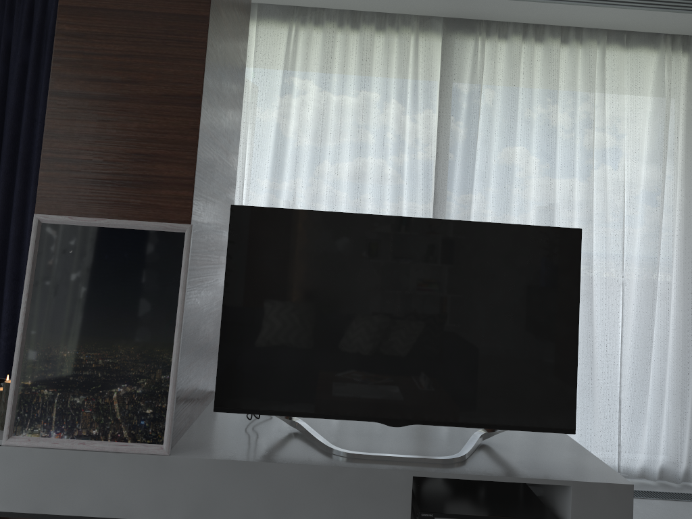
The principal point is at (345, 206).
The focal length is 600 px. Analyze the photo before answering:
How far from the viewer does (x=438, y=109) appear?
3481mm

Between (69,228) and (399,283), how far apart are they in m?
1.09

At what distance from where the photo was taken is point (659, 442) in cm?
333

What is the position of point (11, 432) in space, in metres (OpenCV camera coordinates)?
(-1.01, 0.68, 1.80)

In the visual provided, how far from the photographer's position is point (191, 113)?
1.94m

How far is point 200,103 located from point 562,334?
1451 millimetres

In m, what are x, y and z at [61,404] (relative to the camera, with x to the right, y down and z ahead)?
(-0.87, 0.60, 1.82)

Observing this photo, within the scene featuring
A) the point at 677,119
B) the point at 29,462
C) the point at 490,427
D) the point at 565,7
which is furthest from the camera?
the point at 677,119

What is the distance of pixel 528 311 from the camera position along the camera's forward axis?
6.77 feet

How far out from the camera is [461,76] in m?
3.51

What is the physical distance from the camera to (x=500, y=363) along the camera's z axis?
2.05 metres

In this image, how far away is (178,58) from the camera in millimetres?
1958

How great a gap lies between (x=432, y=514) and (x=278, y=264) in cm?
92

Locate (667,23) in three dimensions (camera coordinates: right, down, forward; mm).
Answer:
(1793, -1017, 3330)

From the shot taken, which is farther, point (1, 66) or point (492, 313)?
point (1, 66)

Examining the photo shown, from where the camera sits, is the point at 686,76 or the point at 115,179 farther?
the point at 686,76

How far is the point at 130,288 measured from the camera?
1.87 meters

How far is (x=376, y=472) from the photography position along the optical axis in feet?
5.93

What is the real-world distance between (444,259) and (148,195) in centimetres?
101

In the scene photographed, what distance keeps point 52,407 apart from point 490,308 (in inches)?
56.6

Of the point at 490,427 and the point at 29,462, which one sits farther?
the point at 490,427

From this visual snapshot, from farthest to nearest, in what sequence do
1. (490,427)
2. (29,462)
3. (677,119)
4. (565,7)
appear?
(677,119) > (565,7) > (490,427) > (29,462)

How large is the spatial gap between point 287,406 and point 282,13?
7.82 ft
